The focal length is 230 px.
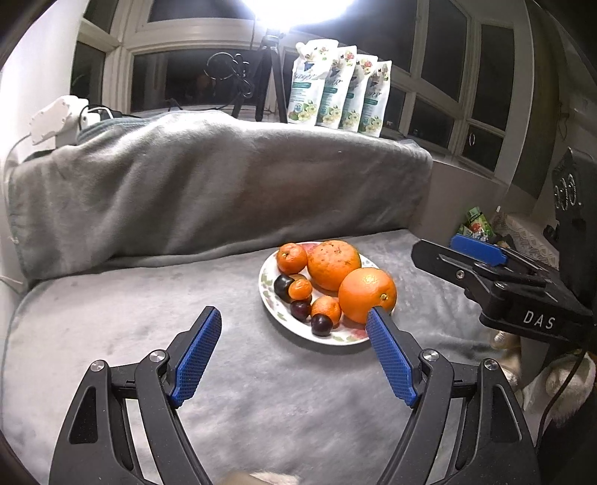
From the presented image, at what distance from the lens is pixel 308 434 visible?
0.16 meters

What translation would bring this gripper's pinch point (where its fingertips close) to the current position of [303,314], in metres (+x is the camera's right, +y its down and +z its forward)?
(0.012, 0.041, 0.122)

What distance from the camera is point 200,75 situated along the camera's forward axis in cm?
75.5

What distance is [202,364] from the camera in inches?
3.49

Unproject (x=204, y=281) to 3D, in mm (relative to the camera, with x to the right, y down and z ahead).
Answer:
(-125, 46, 301)

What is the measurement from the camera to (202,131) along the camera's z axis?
252mm

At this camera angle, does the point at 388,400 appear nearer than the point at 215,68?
Yes

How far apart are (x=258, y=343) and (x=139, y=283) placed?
0.632ft

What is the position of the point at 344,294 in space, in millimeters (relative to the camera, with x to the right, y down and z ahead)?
(56, 52, 246)

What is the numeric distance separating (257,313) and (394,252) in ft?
0.97

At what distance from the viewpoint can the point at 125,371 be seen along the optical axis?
2.54 inches

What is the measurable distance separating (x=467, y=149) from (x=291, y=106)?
1.90 m

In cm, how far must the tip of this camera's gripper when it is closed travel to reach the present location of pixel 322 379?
13.2

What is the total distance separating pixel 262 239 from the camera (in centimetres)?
38.4

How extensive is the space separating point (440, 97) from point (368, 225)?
5.121ft

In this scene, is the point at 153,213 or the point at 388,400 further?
the point at 153,213

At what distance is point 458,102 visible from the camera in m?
1.22

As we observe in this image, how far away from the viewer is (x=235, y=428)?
0.15 metres

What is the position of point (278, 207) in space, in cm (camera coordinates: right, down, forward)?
(-2.5, -6.3, 35.5)

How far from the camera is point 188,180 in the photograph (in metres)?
0.28

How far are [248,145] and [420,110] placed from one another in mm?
1558

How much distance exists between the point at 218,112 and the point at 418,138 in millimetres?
1586

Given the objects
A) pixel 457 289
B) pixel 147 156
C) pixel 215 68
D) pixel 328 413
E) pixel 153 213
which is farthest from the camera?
pixel 215 68

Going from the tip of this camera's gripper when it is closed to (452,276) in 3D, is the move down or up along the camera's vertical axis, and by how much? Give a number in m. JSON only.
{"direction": "up", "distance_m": 0.018}

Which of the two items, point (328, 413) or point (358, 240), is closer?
point (328, 413)

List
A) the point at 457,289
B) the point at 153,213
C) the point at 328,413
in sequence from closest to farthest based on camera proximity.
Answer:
the point at 328,413
the point at 153,213
the point at 457,289

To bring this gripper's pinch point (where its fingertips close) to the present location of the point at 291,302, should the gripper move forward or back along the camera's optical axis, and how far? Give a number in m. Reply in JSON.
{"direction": "forward", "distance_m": 0.133}
